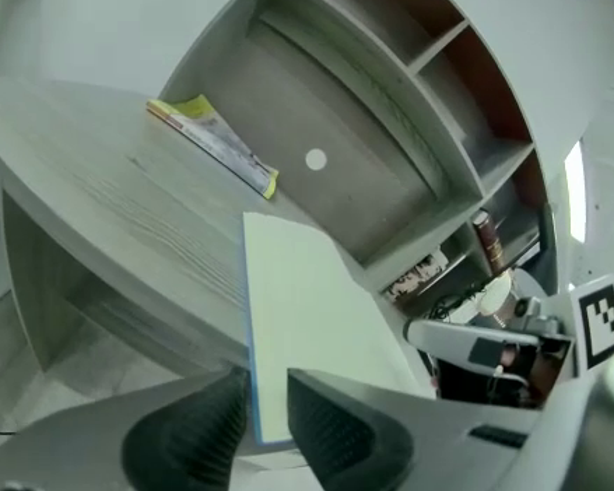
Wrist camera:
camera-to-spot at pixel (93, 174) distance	9.4 centimetres.
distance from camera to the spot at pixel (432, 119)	36.3 centimetres.
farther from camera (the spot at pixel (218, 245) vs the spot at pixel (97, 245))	The spot at pixel (218, 245).
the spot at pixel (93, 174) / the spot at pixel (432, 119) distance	50.7 centimetres.
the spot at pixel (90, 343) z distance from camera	38.4 centimetres.
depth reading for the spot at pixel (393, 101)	41.7 centimetres.
